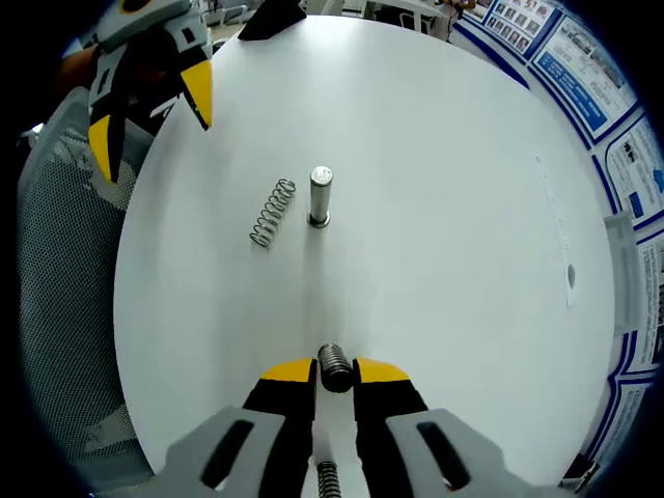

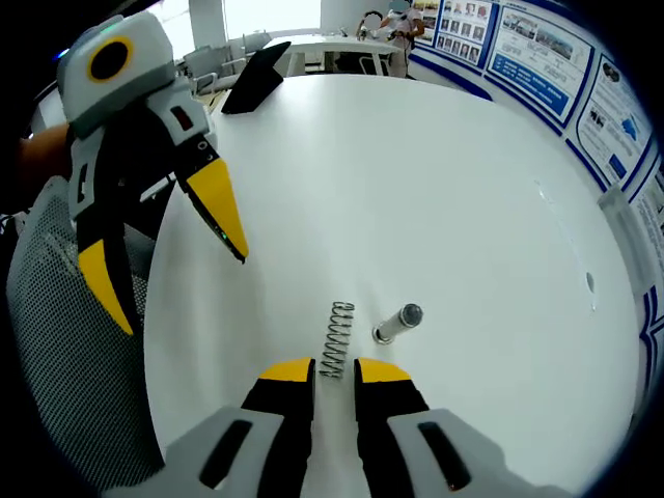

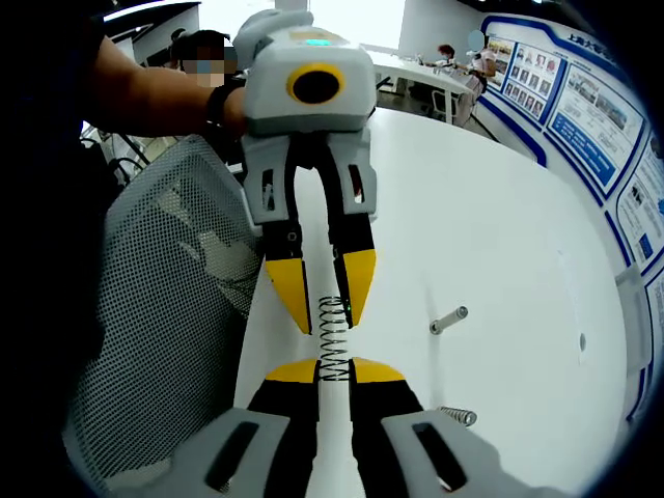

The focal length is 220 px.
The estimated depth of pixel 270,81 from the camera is 7.7cm.
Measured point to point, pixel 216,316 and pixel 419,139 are 53.9cm apart.
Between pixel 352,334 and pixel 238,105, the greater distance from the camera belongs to pixel 352,334.
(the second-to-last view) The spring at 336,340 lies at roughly 14.1cm from the camera.
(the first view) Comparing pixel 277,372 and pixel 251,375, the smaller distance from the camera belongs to pixel 277,372.
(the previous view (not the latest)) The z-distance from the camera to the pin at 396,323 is 9.9cm.
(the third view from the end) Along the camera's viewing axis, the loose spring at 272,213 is 15.7cm out.
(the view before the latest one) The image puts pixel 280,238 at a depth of 18.1cm.
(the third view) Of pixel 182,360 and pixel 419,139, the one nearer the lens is pixel 182,360.
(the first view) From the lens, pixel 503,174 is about 20.4cm away.
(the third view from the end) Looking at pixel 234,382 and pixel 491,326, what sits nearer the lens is pixel 234,382.
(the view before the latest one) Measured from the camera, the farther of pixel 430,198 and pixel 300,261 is pixel 430,198.
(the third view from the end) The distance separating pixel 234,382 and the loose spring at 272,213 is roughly 12.9cm.
